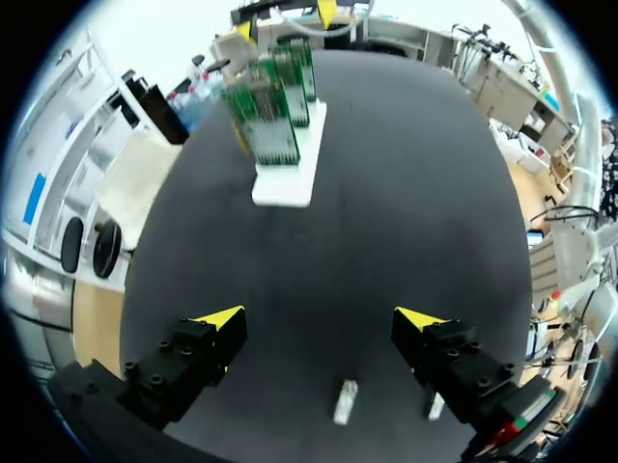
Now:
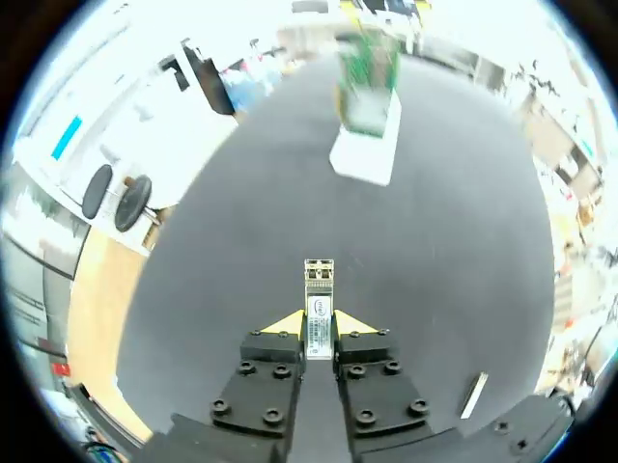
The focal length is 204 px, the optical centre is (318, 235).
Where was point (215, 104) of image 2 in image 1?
[168, 132]
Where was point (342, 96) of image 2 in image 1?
[241, 134]
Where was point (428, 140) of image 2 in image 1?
[355, 144]
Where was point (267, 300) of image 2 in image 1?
hidden
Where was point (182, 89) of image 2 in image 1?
[133, 124]
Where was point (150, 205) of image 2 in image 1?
[124, 247]
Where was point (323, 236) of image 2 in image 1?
[251, 276]
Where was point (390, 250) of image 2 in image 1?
[315, 279]
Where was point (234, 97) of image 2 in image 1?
[185, 121]
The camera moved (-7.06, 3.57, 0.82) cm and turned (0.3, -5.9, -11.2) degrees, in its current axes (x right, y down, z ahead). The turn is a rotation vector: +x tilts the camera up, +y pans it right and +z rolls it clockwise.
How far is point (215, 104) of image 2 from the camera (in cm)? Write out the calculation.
Same point in image 1: (168, 132)
Lens distortion: too large to triangulate
Estimated depth: about 140.1 cm
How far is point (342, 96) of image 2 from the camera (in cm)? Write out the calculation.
Same point in image 1: (241, 134)
Lens distortion: too large to triangulate
Estimated depth: about 19.5 cm
